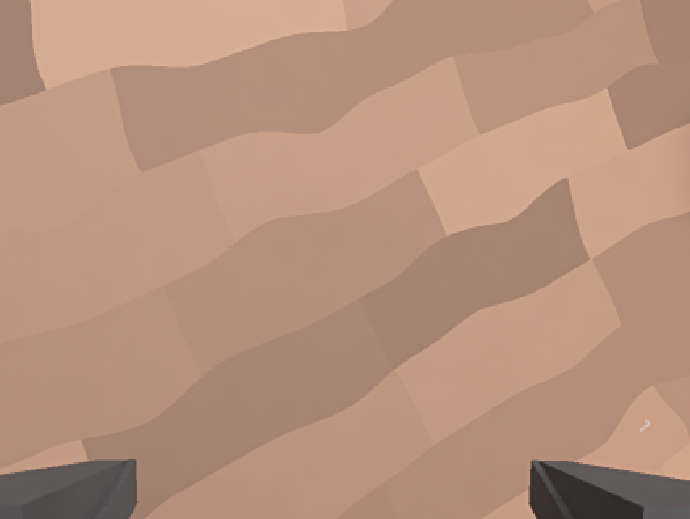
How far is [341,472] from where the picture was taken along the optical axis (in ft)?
0.629

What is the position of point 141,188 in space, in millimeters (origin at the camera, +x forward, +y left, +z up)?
(176, 48, 17)

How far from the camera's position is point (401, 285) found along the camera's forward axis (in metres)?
0.204

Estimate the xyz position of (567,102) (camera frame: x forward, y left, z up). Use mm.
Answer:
(234, -69, 48)

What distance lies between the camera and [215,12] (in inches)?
7.39

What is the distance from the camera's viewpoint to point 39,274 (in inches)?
6.51

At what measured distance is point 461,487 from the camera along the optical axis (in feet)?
0.676

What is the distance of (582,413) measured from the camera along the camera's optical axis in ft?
0.741

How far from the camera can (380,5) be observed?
208 millimetres

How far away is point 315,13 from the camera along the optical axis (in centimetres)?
20.0

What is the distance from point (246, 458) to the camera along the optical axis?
7.15 inches
